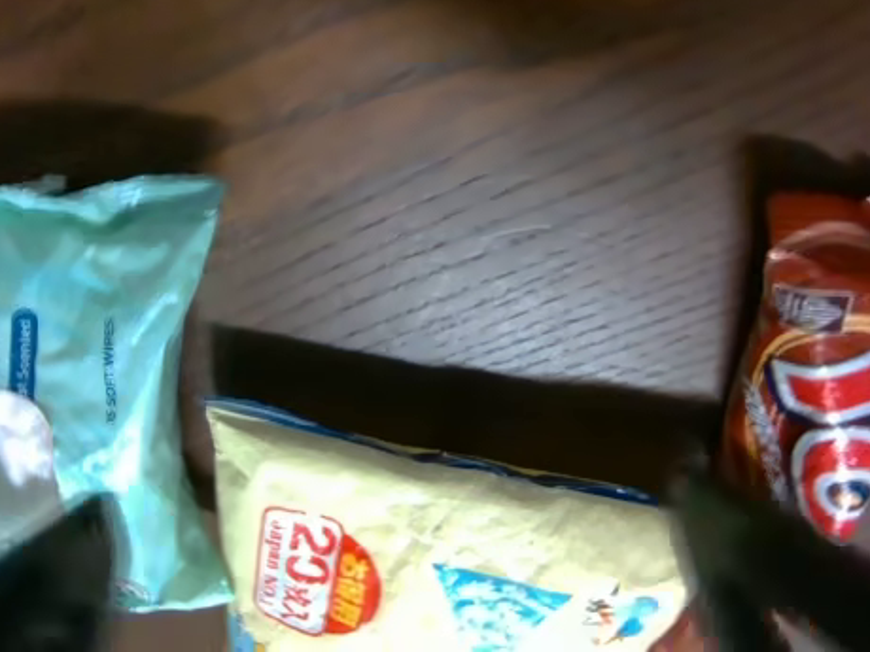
Question: For alignment with the green packet, would you move the gripper left or right?
Answer: With respect to the fingers, the green packet is located on the left.

Question: From the fingertips, how far forward (along the gripper axis) is the green packet?
Answer: Projected onto the approach axis, the distance from the fingertips to the green packet comes to 1.5 in.

Question: Find the gripper-frame vertical offset from the pointing axis to the green packet.
Answer: In the gripper's frame, the green packet sits relative to its pointing line, up or down, at 1.0 in up.

